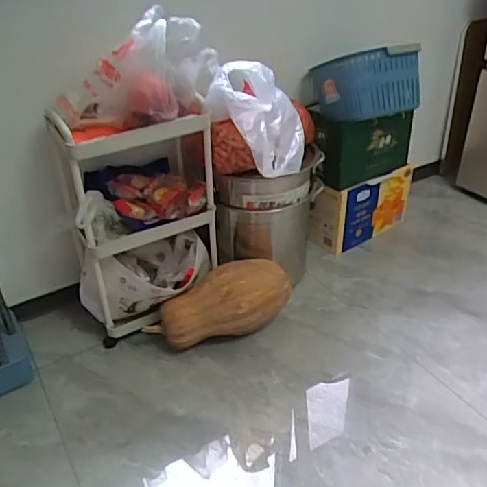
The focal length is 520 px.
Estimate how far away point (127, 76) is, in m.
0.979
